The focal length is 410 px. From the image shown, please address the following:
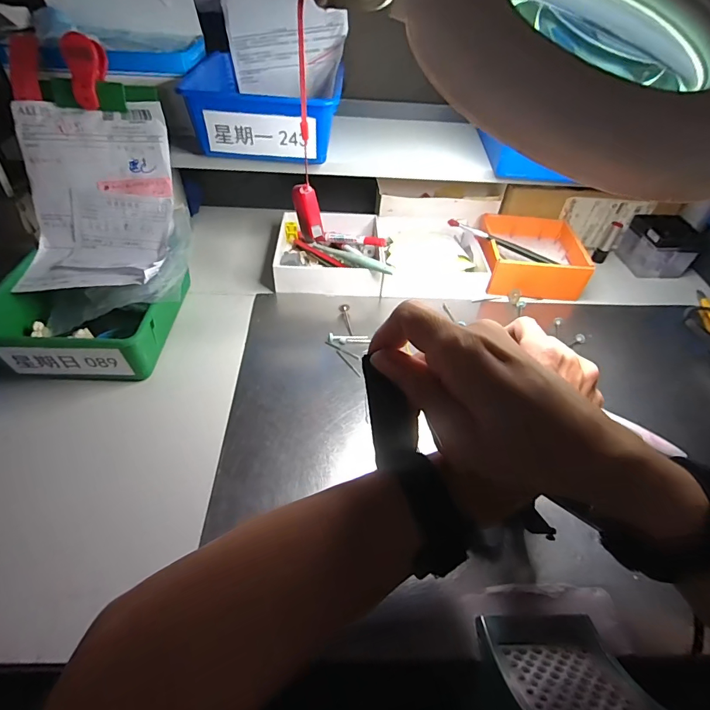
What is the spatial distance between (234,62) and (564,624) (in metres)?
0.665

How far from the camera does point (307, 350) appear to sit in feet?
1.473

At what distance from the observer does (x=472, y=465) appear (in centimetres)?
18.7

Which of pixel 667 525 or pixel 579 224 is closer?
pixel 667 525

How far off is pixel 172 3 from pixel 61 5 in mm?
121

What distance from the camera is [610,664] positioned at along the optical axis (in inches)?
9.65

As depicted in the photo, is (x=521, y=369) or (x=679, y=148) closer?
(x=521, y=369)

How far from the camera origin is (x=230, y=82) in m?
0.521

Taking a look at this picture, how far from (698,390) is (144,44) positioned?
73.2cm

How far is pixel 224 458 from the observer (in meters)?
0.352

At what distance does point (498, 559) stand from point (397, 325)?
0.219m

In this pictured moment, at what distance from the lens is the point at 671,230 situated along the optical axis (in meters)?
0.549

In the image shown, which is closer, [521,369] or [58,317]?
[521,369]

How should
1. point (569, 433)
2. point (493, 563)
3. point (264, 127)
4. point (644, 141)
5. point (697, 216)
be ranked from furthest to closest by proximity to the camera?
point (697, 216), point (264, 127), point (493, 563), point (644, 141), point (569, 433)

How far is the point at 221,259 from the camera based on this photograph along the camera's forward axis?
1.854 ft

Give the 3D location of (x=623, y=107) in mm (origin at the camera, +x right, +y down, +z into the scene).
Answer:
(130, -120, 198)

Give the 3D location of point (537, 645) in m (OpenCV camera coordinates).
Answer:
(0.117, 0.186, 0.261)

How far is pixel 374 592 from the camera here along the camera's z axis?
0.602 ft

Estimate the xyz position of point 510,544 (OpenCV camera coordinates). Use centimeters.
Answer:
(12.0, 14.6, 31.4)

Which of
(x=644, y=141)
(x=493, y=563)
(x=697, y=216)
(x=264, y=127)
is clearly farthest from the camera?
(x=697, y=216)

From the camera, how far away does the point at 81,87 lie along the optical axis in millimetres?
391

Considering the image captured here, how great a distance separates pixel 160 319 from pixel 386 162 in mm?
316

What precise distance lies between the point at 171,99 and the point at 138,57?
43 millimetres
